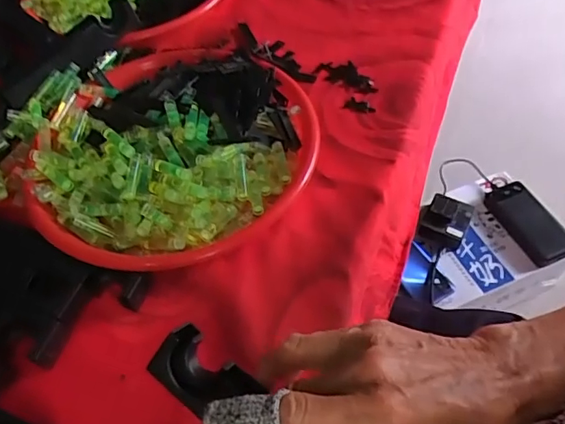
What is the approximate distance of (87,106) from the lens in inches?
19.67

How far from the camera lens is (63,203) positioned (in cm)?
43.4

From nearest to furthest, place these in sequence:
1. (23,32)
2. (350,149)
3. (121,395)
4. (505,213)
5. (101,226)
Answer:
(121,395) → (101,226) → (350,149) → (23,32) → (505,213)

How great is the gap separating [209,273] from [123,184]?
0.340 feet

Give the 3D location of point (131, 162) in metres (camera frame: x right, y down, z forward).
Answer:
(-0.126, -0.042, 0.436)

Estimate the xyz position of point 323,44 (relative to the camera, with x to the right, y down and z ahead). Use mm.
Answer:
(46, -186, 575)

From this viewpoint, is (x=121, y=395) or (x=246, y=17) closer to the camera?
(x=121, y=395)

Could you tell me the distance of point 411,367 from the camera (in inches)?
10.13

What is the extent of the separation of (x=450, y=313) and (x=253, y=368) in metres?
0.217

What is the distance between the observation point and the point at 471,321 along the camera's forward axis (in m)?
0.479

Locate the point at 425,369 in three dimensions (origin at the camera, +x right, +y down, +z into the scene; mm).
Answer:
(72, 79, 260)

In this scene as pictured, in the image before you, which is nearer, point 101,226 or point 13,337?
point 13,337

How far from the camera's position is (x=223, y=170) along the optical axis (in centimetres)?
43.7

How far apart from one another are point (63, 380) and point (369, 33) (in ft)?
1.490

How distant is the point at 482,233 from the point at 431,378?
684 millimetres

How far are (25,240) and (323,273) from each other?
23.5 centimetres

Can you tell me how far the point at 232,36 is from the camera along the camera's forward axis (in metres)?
0.587

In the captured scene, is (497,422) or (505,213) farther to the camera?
(505,213)

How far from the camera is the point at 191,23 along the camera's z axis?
573 mm

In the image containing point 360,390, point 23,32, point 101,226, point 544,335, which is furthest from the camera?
point 23,32

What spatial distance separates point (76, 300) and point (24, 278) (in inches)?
1.68

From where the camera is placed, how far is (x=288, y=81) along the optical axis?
1.608ft

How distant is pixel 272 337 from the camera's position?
0.379m
